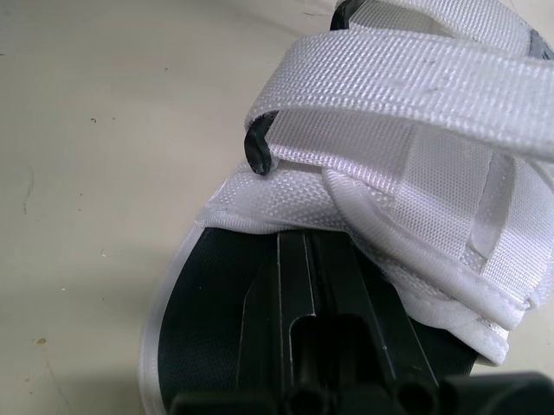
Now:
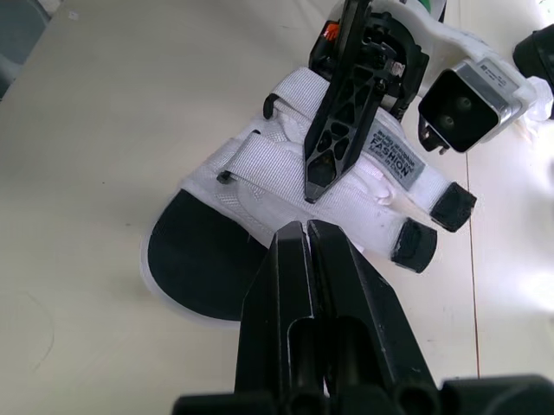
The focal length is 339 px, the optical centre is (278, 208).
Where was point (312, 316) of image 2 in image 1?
on the gripper
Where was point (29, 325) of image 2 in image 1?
out of view
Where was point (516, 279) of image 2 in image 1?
out of view
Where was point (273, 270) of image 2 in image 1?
on the gripper
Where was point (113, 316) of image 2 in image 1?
out of view
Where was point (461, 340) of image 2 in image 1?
out of view
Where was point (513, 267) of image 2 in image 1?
out of view
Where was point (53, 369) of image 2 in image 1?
out of view
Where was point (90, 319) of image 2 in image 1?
out of view
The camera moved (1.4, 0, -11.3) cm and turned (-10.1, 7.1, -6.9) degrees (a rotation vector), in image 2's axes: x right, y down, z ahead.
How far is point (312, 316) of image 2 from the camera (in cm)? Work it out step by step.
Same point in image 1: it moves with the camera, so can't triangulate
Depth by eye ≈ 6.2 cm
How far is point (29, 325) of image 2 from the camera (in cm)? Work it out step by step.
Same point in image 1: out of view, so can't triangulate
Depth by eye ≈ 16.6 cm
